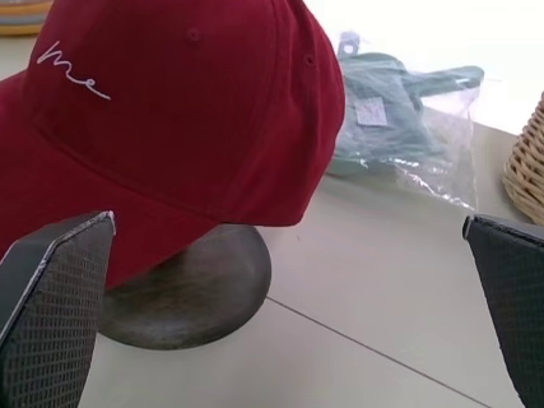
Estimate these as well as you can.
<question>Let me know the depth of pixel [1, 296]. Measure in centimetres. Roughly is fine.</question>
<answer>About 6 cm.</answer>
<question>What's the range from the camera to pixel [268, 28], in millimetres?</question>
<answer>220 mm from the camera.</answer>
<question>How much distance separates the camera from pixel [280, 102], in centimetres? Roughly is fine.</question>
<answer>About 23 cm.</answer>
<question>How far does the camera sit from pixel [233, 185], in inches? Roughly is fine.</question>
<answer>It's 9 in away.</answer>
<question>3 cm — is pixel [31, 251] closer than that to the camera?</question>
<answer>no</answer>
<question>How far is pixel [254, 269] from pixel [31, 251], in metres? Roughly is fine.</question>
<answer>approx 0.31 m</answer>
